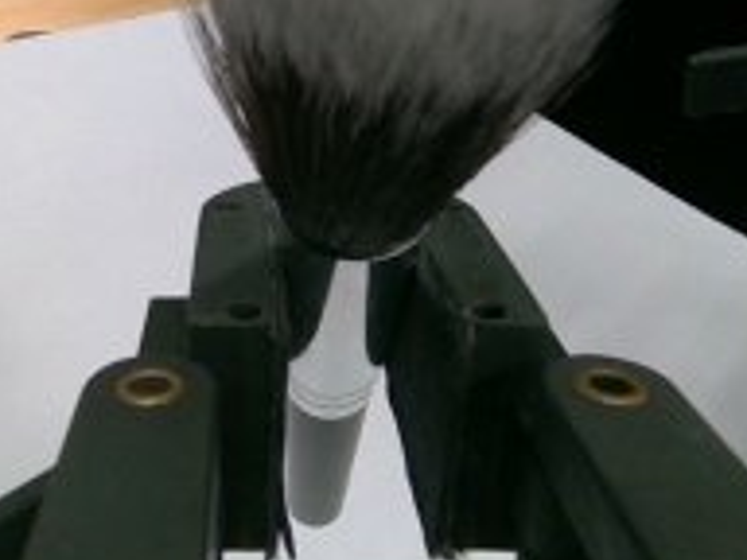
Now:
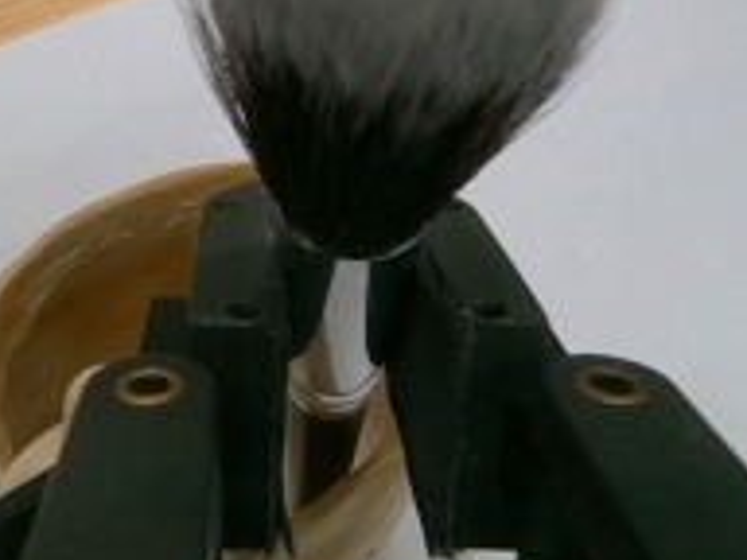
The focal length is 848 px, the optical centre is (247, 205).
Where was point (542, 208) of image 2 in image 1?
[33, 238]
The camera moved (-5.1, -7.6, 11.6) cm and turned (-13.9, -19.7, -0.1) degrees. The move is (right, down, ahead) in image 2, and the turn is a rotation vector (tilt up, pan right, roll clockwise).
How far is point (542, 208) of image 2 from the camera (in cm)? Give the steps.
Same point in image 1: (33, 238)
Lens distortion: small
With the camera's turn undone = (33, 238) rotated by (13.9, 19.7, 0.1) degrees = (329, 30)
Shift in x = 329 - 542 = -213 px
Pixels from centre = 329 - 247 = 82 px
Depth = (focal length * move right - pixels from centre * move ahead) / shift = (848 * (-5.1) - 82 * 11.6) / (-213) = (-4324.8 - 951.2) / (-213) = -5276 / (-213) = 24.8 cm
